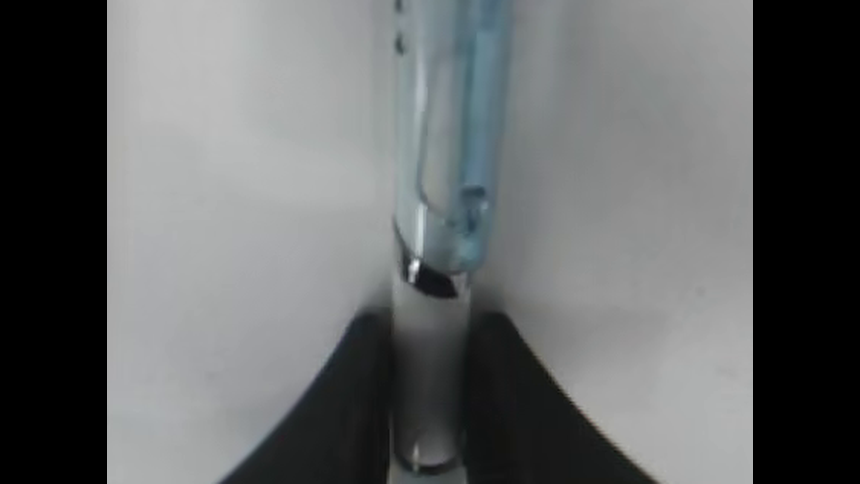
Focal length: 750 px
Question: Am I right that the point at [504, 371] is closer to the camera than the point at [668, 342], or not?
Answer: Yep

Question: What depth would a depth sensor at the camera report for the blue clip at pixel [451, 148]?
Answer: 10.0 cm.

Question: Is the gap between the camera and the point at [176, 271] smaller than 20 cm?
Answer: Yep

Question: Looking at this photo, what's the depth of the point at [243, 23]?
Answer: The depth is 9.9 cm.

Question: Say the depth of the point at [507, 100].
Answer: Close to 10.4 cm.

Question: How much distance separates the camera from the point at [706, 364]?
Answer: Close to 12.5 cm.

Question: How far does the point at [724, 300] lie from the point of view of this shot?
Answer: I'd say 11.9 cm.

